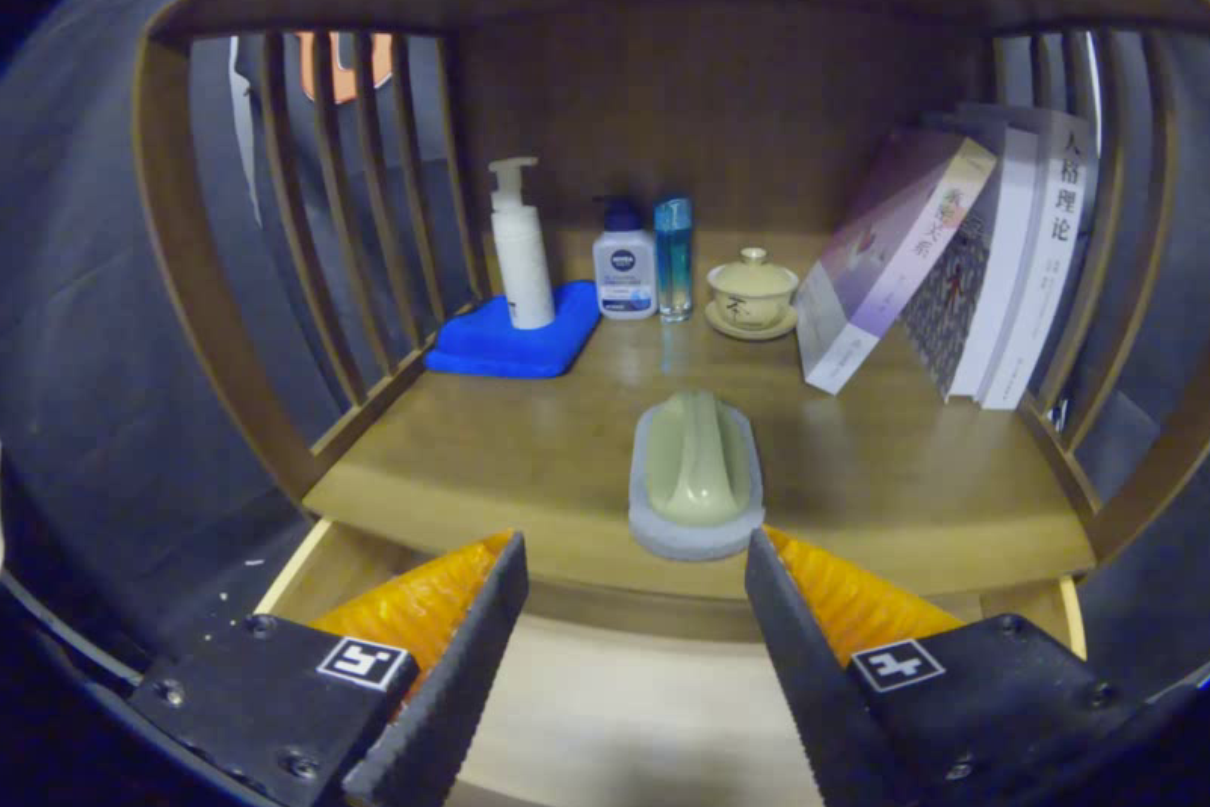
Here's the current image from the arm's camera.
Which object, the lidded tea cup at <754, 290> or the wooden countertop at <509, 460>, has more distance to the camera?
The lidded tea cup.
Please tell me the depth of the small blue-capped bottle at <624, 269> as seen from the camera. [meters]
The small blue-capped bottle at <624, 269> sits about 0.460 meters away.
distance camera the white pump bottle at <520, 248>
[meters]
Somewhere near 0.427 meters.
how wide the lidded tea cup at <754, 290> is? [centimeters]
That'd be about 7.5 centimeters.
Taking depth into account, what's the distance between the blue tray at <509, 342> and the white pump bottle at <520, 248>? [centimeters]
It comes to 9.9 centimeters.
